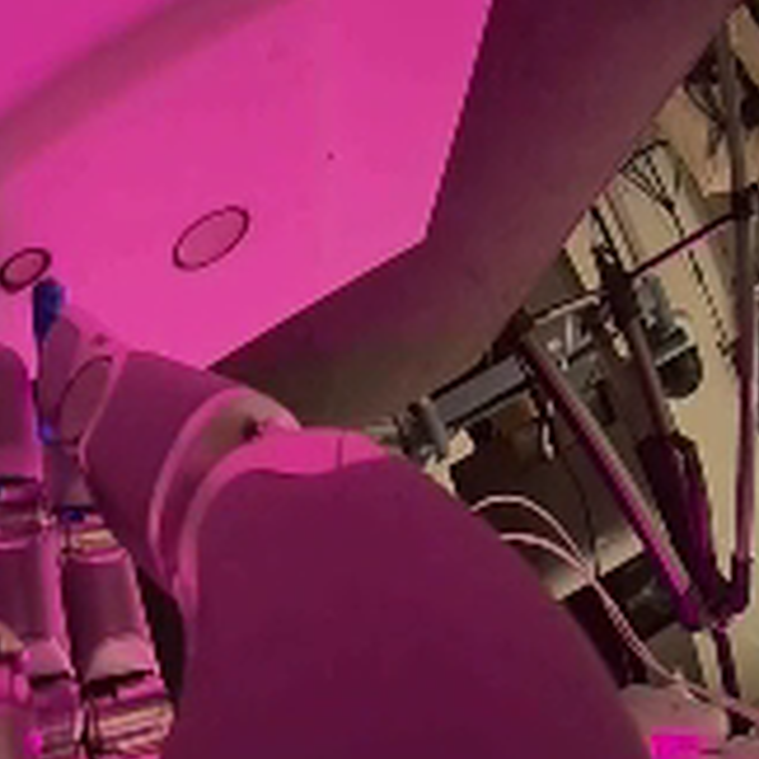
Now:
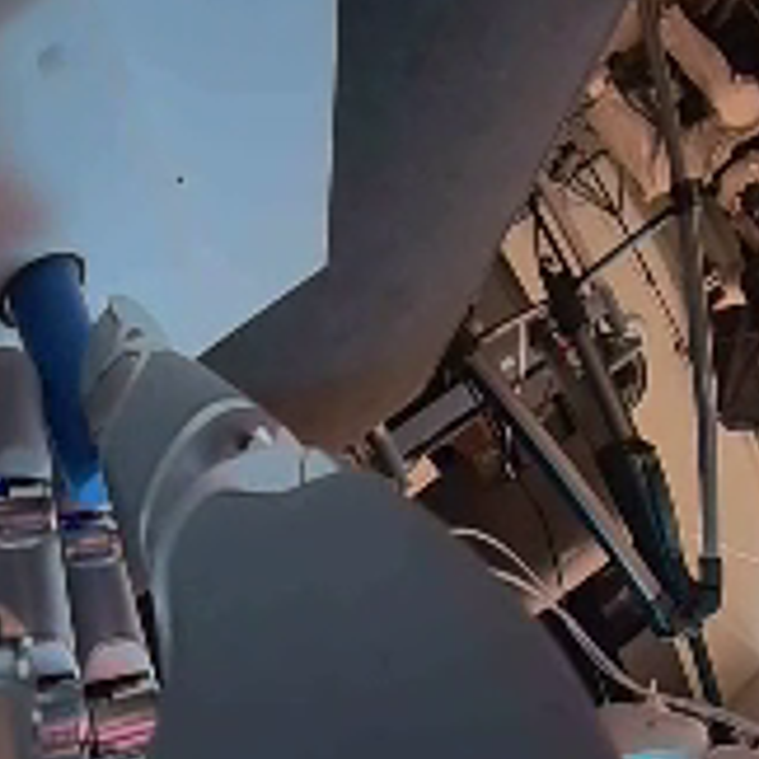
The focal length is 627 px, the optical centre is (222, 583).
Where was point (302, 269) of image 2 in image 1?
[401, 242]
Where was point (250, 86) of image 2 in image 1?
[403, 85]
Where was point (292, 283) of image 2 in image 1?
[391, 253]
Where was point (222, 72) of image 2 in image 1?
[385, 72]
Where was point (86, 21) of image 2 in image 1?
[299, 19]
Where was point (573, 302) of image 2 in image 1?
[627, 293]
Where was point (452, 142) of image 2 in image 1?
[547, 143]
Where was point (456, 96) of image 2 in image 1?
[558, 104]
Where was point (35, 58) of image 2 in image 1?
[255, 44]
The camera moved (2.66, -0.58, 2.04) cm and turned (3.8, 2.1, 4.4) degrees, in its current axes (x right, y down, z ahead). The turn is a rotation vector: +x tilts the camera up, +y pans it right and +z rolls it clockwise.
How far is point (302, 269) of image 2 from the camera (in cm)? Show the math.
In image 1: (401, 242)
Lens distortion: too large to triangulate
Depth ~ 22.0 cm
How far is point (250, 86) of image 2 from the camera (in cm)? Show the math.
In image 1: (403, 85)
Lens distortion: too large to triangulate
Depth ~ 12.2 cm
